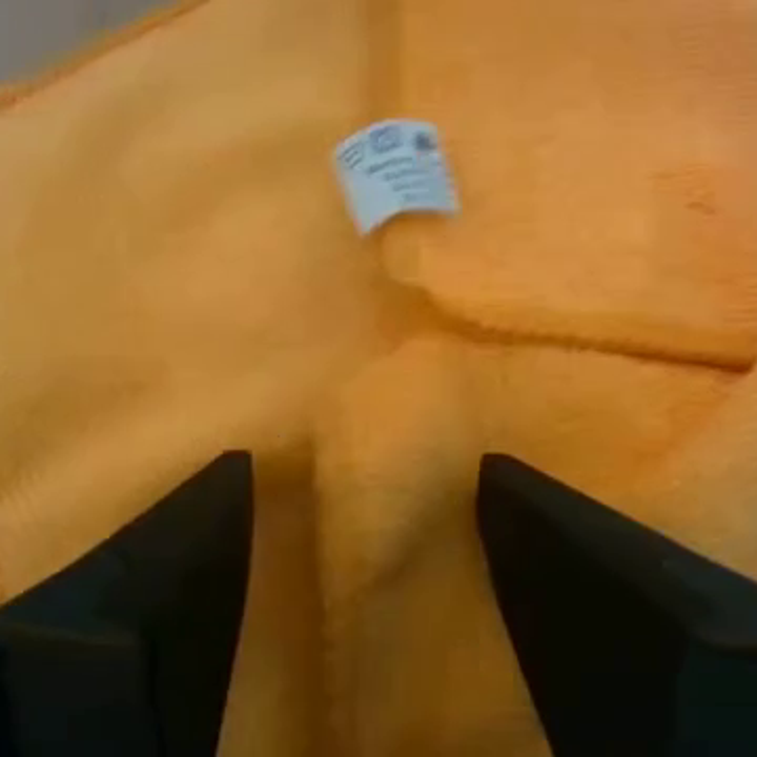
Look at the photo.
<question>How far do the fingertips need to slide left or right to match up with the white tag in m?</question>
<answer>right 0.005</answer>
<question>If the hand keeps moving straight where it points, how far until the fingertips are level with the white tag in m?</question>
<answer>0.042</answer>
